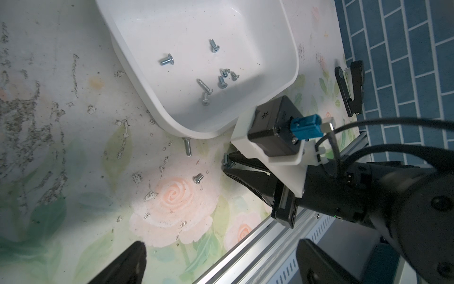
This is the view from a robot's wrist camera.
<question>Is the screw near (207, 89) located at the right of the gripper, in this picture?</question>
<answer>Nope</answer>
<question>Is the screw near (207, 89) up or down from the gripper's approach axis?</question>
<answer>Up</answer>
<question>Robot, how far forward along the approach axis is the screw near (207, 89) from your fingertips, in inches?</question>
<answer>7.1 inches</answer>
